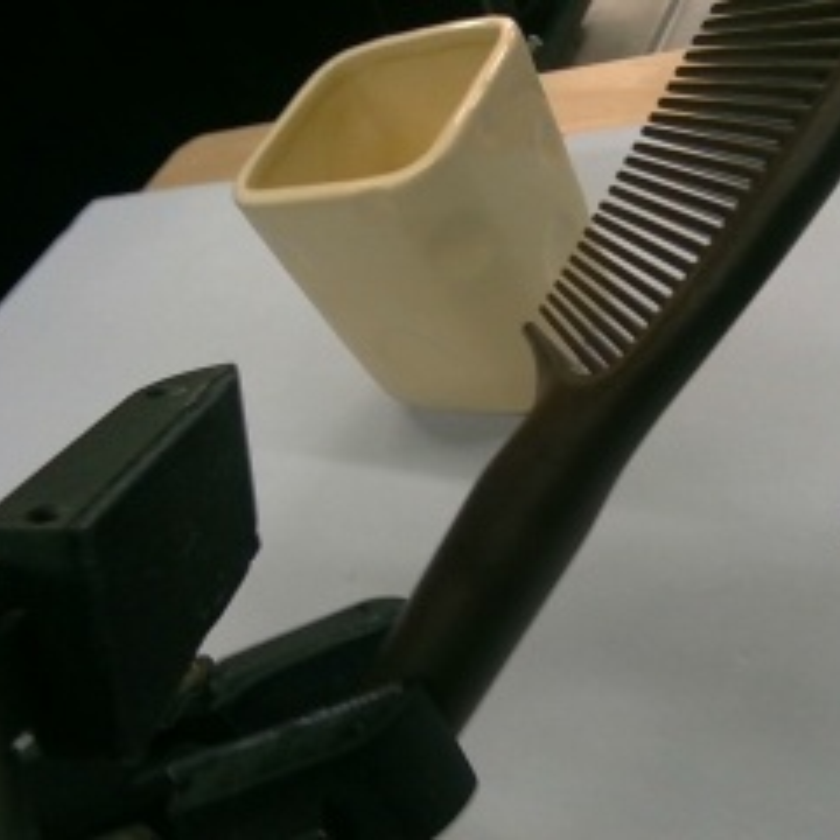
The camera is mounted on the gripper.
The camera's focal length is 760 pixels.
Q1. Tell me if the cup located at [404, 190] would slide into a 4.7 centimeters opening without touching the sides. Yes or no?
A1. No

